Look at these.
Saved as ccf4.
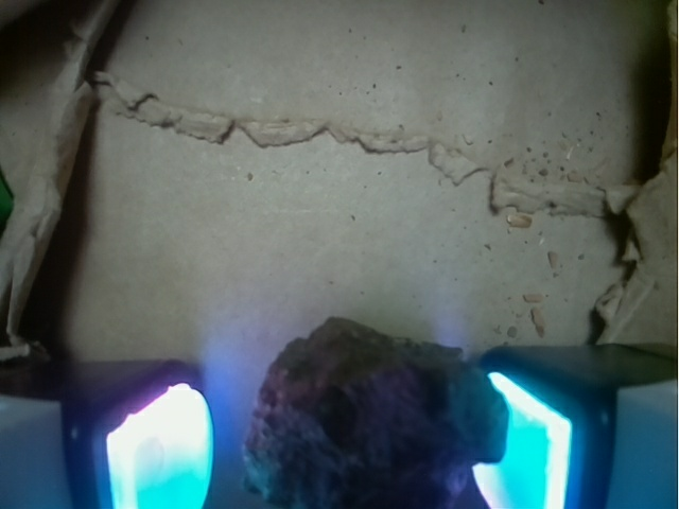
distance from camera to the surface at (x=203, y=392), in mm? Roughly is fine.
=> 64
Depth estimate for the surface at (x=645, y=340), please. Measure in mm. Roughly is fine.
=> 62
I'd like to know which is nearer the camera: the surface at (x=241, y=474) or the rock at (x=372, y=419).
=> rock at (x=372, y=419)
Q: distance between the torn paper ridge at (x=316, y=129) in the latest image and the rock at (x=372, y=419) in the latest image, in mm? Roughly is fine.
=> 49
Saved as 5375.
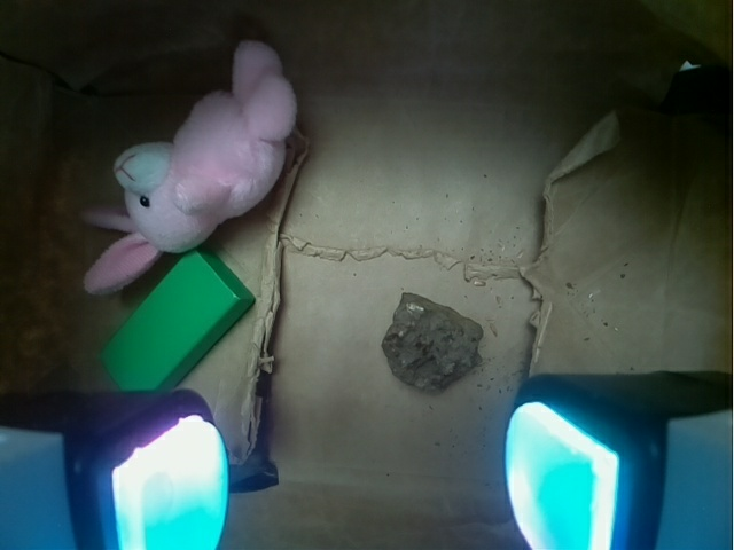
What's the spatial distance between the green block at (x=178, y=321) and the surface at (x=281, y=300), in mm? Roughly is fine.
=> 41
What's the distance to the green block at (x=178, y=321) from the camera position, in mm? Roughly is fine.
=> 146
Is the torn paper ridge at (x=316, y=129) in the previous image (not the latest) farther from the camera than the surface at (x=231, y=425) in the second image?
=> No
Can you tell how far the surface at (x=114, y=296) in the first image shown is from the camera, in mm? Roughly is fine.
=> 63
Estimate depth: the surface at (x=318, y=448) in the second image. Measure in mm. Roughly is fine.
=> 156
